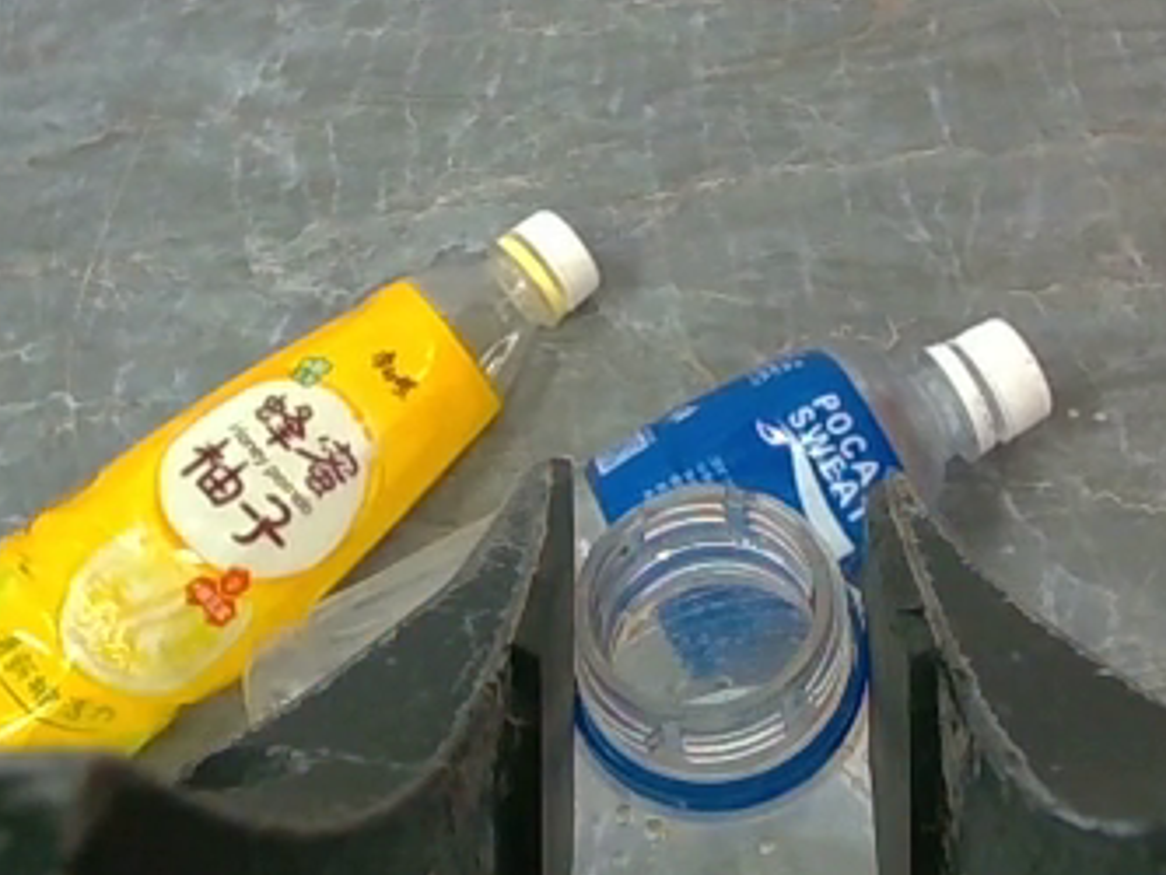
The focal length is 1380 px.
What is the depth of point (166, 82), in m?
0.516
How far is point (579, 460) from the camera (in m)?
0.406
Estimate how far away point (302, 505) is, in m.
0.362
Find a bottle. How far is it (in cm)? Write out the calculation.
Position in the image: (131, 603)
Edge pixels: (178, 418), (314, 604)
Size in the image = sqrt((314 - 178)^2 + (604 - 418)^2) = 230 px
Real size ≈ 6.2 cm
Distance = focal length * real size / size in the image = 1380 * 6.2 / 230 = 37.2 cm
